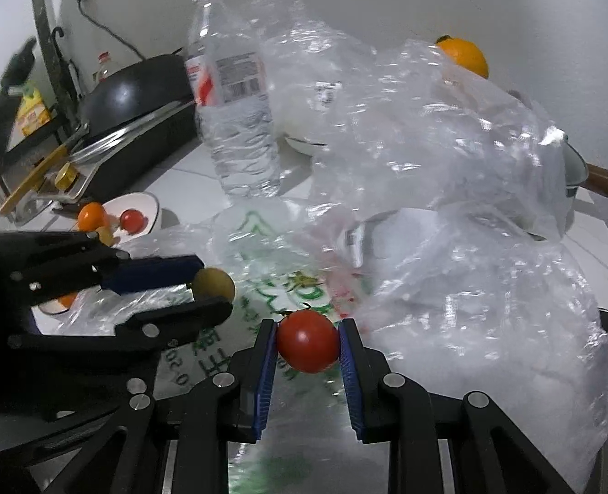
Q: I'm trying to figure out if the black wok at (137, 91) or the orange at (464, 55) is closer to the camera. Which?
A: the orange
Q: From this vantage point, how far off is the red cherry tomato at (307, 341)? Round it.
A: 0.11 meters
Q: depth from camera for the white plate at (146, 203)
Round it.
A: 0.27 meters
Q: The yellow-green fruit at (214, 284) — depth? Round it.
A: 0.15 meters
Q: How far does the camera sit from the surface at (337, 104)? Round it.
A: 0.16 meters
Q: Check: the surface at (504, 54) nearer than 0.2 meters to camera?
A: nope
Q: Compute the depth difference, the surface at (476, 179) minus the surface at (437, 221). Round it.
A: -0.02 meters
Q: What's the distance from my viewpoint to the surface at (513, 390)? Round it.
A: 0.11 meters
